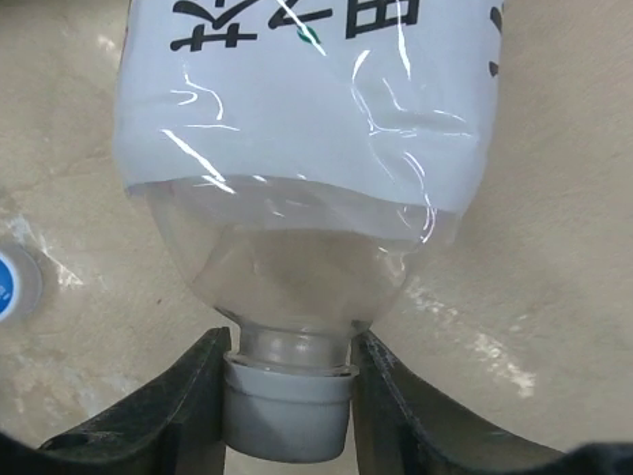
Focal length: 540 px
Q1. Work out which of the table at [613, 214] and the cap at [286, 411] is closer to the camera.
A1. the cap

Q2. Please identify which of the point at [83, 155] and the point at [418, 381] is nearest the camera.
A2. the point at [418, 381]

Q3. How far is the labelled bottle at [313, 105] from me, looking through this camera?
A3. 9.9 cm

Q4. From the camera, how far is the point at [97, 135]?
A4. 20.3 cm

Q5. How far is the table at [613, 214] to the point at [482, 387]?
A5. 7.9 cm

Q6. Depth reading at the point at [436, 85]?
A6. 9.9 cm

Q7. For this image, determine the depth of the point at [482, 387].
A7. 19.8 cm

